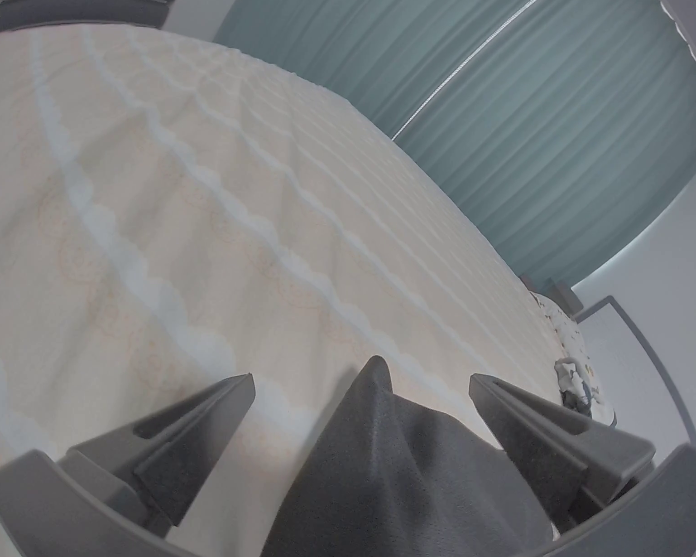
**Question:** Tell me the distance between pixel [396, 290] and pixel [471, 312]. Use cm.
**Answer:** Around 16.7cm.

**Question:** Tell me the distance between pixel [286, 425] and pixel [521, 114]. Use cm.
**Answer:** Around 165.4cm.

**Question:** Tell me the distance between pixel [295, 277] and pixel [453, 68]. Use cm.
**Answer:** Around 153.9cm.

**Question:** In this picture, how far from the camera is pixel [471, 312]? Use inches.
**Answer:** Roughly 12.0in.

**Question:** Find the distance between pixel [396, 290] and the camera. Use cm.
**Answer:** Roughly 20.9cm from the viewpoint.

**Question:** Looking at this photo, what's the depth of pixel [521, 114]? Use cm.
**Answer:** Close to 94.2cm.

